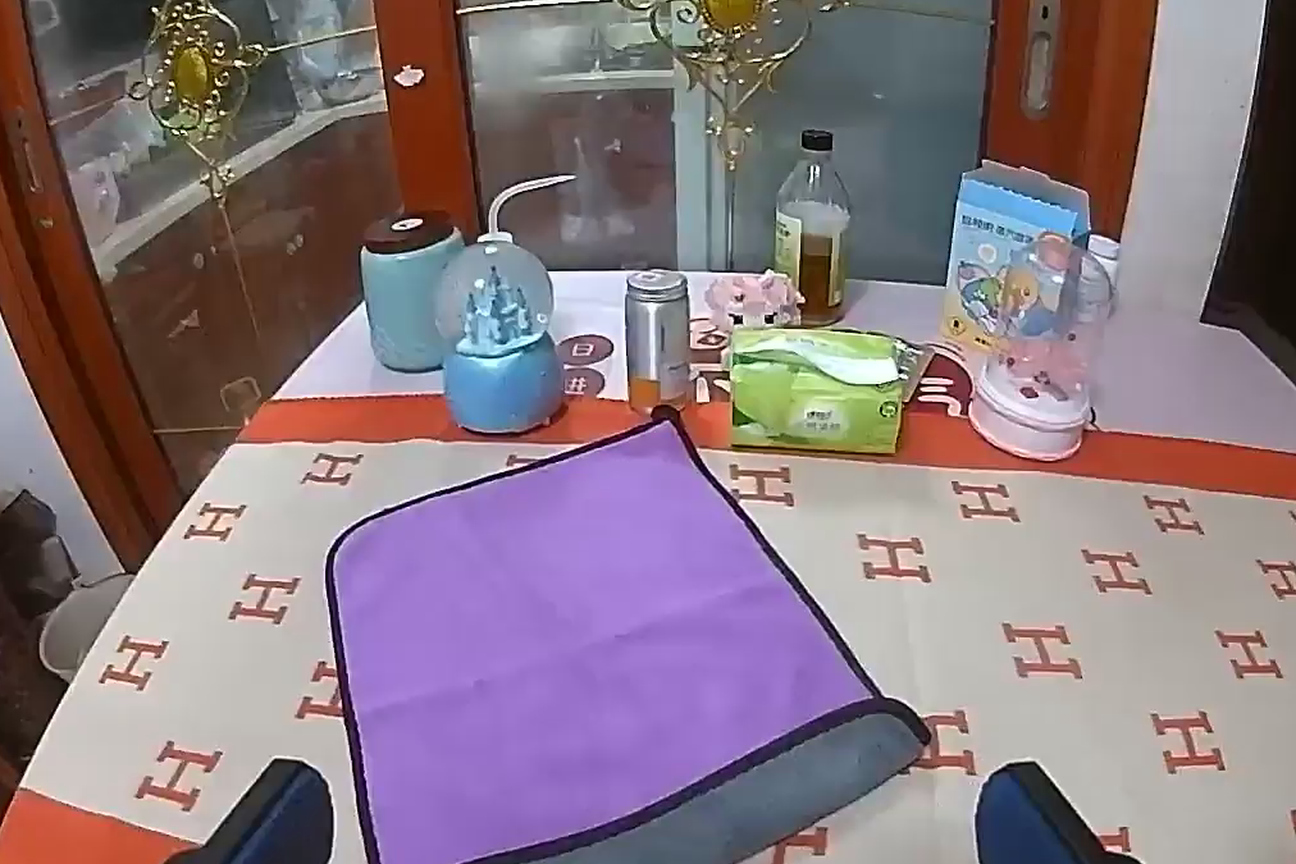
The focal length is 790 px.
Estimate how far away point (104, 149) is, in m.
0.862
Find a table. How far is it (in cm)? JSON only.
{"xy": [1100, 603], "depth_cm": 48.2}
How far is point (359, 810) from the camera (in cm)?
38.6
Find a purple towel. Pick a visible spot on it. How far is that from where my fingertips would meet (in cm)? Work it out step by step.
Where the fingertips would meet: pixel (644, 752), depth ≈ 13.1 cm
Purple towel: pixel (575, 654), depth ≈ 46.4 cm
Ahead = object depth − fingertip depth = 46.4 − 13.1 = 33.3 cm
Right of the fingertips ≈ -4.1 cm
Down from the fingertips ≈ 2.9 cm
Distance = √(ahead² + right² + down²) = √(33.3² + (-4.1)² + 2.9²) = 33.7 cm
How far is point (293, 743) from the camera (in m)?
0.423
